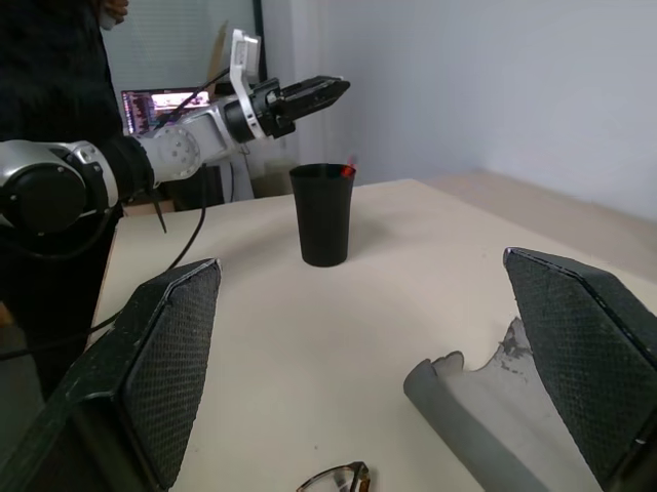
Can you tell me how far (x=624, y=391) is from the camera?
0.203ft

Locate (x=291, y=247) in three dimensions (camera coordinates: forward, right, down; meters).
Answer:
(0.564, -0.046, 0.002)

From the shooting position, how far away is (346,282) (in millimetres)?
477

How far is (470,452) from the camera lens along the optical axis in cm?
25.0

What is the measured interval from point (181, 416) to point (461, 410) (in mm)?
230

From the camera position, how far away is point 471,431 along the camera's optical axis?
250 mm

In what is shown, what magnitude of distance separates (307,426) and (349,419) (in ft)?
0.100

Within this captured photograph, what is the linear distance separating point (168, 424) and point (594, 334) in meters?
0.074

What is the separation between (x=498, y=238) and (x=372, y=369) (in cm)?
34.2

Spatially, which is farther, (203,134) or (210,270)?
(203,134)

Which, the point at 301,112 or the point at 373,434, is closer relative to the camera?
the point at 373,434

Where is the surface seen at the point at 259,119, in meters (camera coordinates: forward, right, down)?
(0.448, -0.072, -0.141)

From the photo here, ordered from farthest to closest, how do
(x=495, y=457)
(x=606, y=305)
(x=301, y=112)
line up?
(x=301, y=112) → (x=495, y=457) → (x=606, y=305)

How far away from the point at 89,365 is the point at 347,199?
447 millimetres

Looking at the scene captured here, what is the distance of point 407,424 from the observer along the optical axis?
28.6cm

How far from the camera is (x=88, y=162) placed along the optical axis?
0.358m

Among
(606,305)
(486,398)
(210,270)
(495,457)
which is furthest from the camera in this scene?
(486,398)

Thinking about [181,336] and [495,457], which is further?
[495,457]

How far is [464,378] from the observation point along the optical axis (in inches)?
12.65

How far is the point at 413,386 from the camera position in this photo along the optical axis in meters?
0.296

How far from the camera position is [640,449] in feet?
0.200

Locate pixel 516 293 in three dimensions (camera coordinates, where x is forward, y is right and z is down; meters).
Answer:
(0.096, 0.046, 0.011)

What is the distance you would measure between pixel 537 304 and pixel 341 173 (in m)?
0.442
